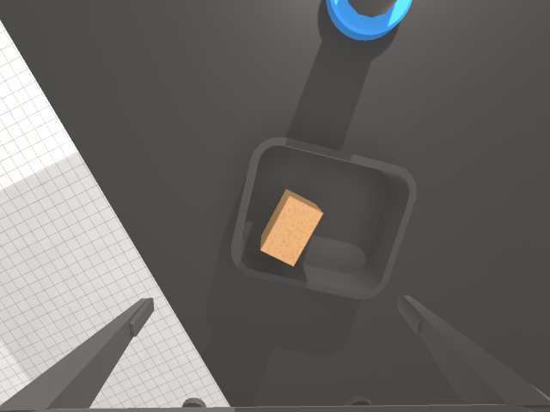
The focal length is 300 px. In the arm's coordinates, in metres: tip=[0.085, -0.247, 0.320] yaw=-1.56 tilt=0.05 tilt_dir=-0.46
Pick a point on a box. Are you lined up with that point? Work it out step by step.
Box: at (290, 227)
Where the gripper would land: (270, 201)
Gap right in the picture ≈ 0.020 m
Gap up in the picture ≈ -0.019 m
Picture right, in the arm's axes = (cos(yaw), sin(yaw)) = (cos(-1.56), sin(-1.56)) = (0.011, -1.000)
Picture up, in the arm's axes = (-sin(yaw), cos(yaw)) = (1.000, 0.011)
Move = gap right × picture right + gap up × picture up = 0.020 × (0.011, -1.000) + (-0.019) × (1.000, 0.011) = (-0.019, -0.020) m
Goal = tip + move = (0.085, -0.247) + (-0.019, -0.020) = (0.066, -0.267) m
Distance to move = √((-0.019)² + (-0.020)²) = 0.028 m
Lined up (within 0.02 m)? 0.028 ≥ 0.02, so no
